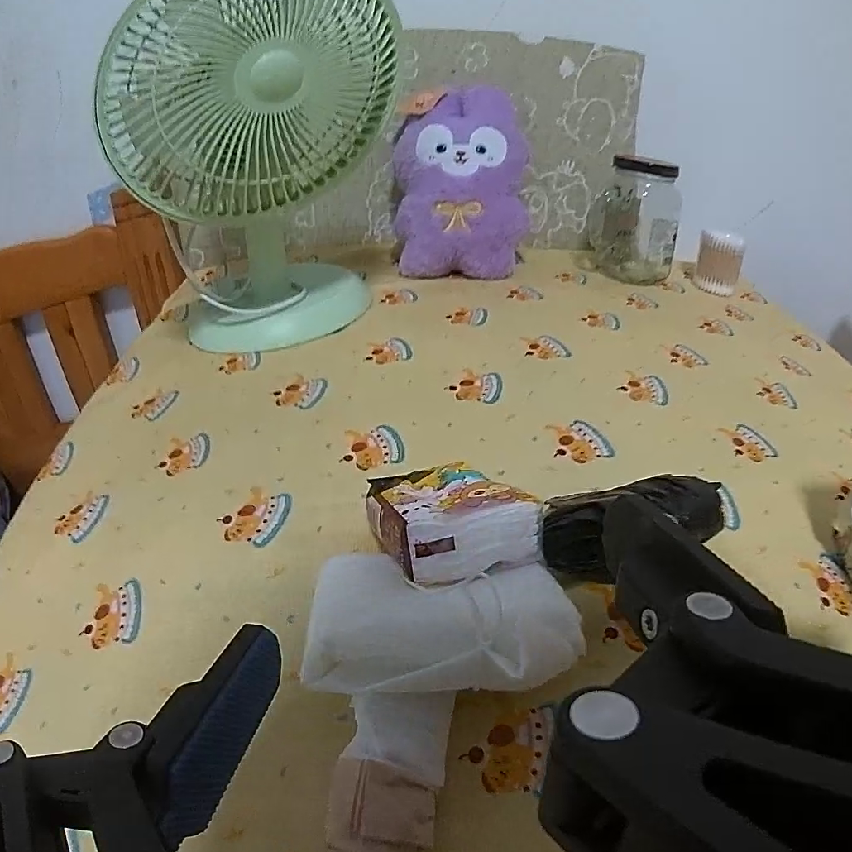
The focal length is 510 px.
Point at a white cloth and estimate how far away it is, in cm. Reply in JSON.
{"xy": [504, 629], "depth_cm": 14.2}
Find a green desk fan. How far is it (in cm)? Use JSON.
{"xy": [246, 81], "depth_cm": 20.3}
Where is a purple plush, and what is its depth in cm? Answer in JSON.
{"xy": [457, 160], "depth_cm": 42.2}
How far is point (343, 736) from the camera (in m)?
0.161
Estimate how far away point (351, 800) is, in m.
0.126
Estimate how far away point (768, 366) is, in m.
0.378
